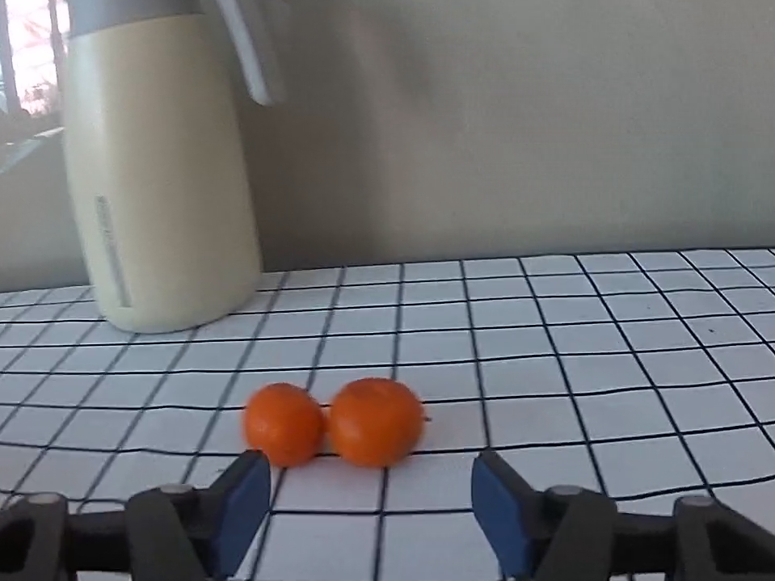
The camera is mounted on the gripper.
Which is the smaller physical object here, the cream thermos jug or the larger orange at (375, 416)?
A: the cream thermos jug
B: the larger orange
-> B
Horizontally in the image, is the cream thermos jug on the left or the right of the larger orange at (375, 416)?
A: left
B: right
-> A
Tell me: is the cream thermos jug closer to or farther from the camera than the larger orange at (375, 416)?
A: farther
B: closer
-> A
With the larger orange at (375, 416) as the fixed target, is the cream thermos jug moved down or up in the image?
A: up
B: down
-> B
